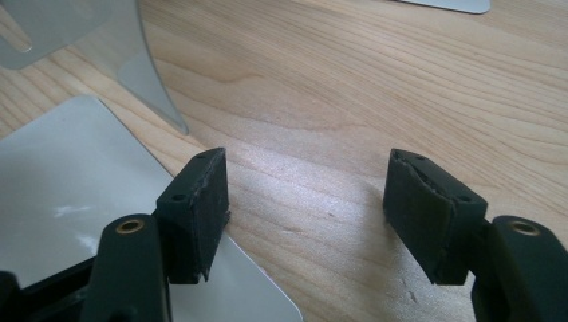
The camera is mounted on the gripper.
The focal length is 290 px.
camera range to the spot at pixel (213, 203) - 7.9 cm
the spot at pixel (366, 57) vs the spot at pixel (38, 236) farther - The spot at pixel (366, 57)
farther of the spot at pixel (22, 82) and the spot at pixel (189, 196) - The spot at pixel (22, 82)
